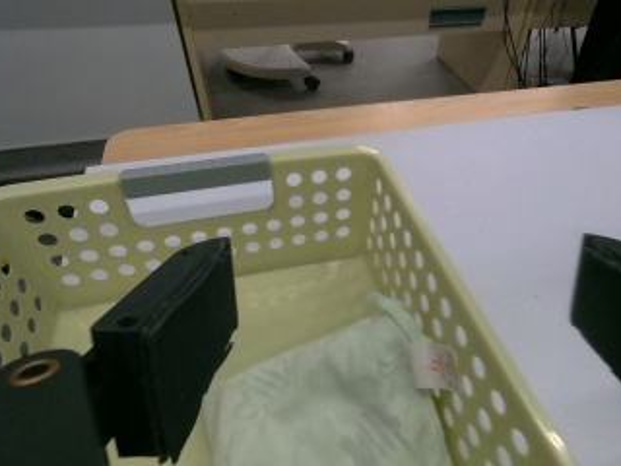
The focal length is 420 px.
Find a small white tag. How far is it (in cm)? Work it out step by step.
Pixel: (431, 356)
Opposite edges: (434, 344), (434, 387)
Size in pixels = 387 − 344 = 43 px
Real size ≈ 1.9 cm
Distance from the camera = focal length × real size / size in pixels = 420 × 1.9 / 43 = 18.6 cm
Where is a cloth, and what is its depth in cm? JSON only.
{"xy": [326, 406], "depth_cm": 19.6}
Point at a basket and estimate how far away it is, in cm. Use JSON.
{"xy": [51, 249], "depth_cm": 22.7}
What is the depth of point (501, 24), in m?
1.50
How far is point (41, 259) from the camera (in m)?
0.23
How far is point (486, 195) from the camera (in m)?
0.36
